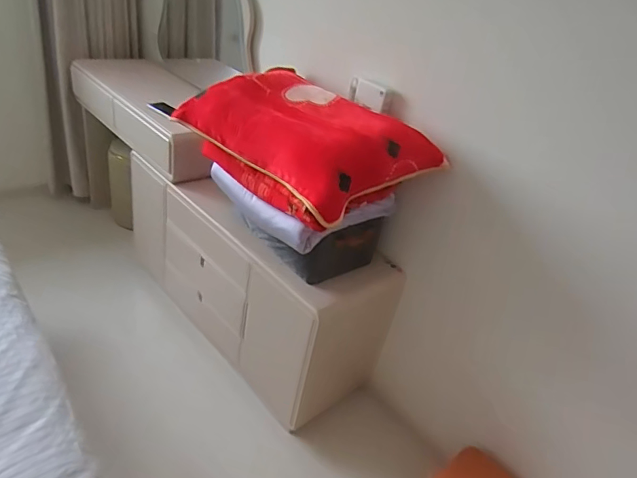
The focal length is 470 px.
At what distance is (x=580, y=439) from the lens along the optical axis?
5.184 ft

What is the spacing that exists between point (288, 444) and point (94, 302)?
3.243 ft

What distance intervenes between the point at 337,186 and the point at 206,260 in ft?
2.731

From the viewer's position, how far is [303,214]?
122.7 centimetres

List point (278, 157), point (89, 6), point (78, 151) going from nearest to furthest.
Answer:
point (278, 157) → point (89, 6) → point (78, 151)

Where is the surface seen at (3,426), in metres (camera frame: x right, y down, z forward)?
(-0.658, 0.391, 0.983)

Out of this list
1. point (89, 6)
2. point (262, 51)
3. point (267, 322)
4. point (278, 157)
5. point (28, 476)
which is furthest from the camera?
point (89, 6)

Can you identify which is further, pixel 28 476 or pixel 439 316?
pixel 439 316

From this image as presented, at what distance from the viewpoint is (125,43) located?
2539 mm

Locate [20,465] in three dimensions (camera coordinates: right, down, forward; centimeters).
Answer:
(-58.2, 44.3, 91.8)

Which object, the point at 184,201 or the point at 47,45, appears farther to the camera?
the point at 47,45

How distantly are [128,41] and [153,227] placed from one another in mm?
1172

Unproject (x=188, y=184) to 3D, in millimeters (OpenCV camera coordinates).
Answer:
(-508, -214, 1837)

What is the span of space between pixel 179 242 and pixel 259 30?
91.0cm

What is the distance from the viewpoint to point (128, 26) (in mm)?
2513

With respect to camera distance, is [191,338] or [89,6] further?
[89,6]

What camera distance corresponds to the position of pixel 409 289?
1.730 meters

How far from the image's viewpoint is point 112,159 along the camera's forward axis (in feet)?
8.211

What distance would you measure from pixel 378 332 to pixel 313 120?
0.835m

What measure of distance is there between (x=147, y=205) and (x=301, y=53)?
36.23 inches

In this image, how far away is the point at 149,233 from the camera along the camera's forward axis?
2.095 m

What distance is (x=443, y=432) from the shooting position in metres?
1.815

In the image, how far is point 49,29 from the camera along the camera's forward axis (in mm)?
2276
